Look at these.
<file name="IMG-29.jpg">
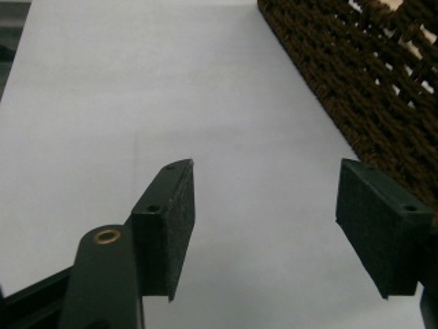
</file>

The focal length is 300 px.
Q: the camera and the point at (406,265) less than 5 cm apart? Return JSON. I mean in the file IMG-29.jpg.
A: {"answer": false}
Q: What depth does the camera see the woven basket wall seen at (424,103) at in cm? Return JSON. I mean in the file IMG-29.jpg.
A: {"answer_cm": 14.0}
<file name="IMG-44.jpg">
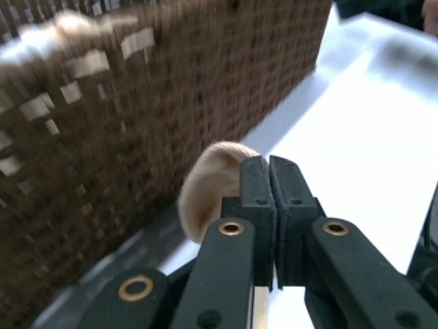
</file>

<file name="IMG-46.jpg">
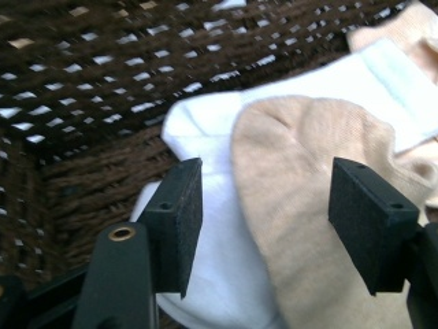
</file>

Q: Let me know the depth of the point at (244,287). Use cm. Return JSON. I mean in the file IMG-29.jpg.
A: {"answer_cm": 13.4}
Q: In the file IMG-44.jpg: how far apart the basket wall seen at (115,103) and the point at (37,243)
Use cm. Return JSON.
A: {"answer_cm": 7.3}
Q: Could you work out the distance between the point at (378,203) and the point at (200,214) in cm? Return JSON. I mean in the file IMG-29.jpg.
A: {"answer_cm": 9.4}
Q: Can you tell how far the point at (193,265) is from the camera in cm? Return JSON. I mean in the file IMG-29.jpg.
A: {"answer_cm": 13.8}
